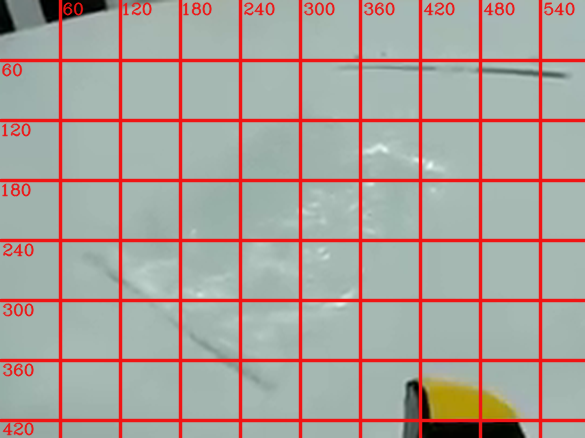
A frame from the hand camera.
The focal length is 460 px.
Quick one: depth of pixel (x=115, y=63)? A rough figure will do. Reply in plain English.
The z-distance from the camera to pixel (x=115, y=63) is 69 cm.
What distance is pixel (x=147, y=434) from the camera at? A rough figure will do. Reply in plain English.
Pixel (x=147, y=434) lies at roughly 19 cm from the camera.
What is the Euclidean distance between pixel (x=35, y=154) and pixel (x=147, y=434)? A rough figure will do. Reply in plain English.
Taking depth into account, pixel (x=35, y=154) and pixel (x=147, y=434) are 38 cm apart.
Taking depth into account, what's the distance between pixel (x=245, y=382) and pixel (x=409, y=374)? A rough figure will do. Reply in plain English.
The real-world distance between pixel (x=245, y=382) and pixel (x=409, y=374) is approximately 8 cm.
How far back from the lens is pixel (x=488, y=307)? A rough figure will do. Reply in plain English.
Pixel (x=488, y=307) sits 23 cm from the camera.
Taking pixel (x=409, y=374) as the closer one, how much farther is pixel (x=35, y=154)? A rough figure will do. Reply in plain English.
The camera's distance to pixel (x=35, y=154) is greater than its distance to pixel (x=409, y=374) by 24 cm.
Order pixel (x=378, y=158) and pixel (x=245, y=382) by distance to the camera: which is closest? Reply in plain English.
Of pixel (x=378, y=158) and pixel (x=245, y=382), the one in front from the camera's view is pixel (x=245, y=382).
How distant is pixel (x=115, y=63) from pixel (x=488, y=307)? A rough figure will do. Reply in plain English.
As the crow flies, pixel (x=488, y=307) to pixel (x=115, y=63) is 69 cm.
